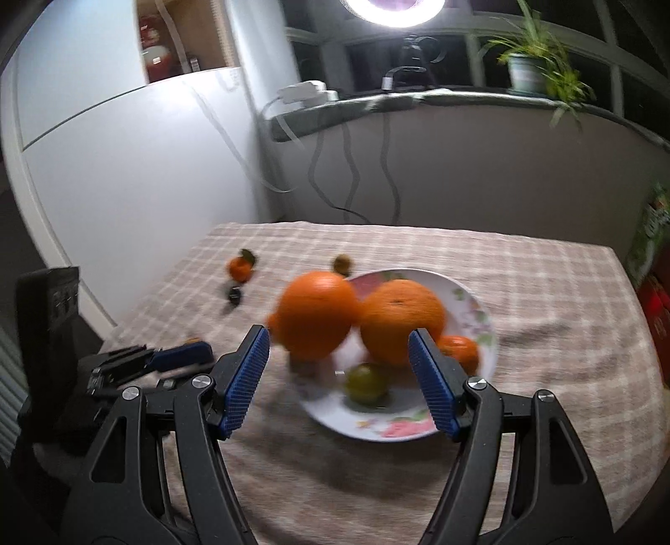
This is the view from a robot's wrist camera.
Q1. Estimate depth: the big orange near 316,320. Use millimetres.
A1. Approx. 181 mm

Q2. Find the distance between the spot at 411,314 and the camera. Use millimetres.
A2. Approx. 181 mm

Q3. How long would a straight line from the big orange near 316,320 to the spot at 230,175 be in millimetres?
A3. Approx. 591 mm

